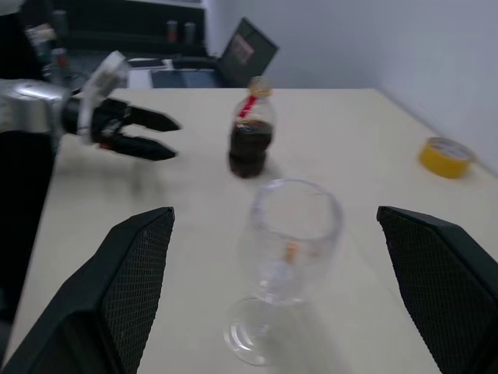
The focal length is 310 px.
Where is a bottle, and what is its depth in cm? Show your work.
Pixel: (251, 136)
Edges: (242, 177), (263, 80)
Span in the image = sqrt((263 - 242)^2 + (177 - 80)^2) = 99 px
Actual span: about 14.7 cm
Distance = focal length * actual span / span in the image = 310 * 14.7 / 99 = 46.0 cm
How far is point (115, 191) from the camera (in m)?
0.43
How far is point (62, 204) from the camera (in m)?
0.40
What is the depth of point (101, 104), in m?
0.36
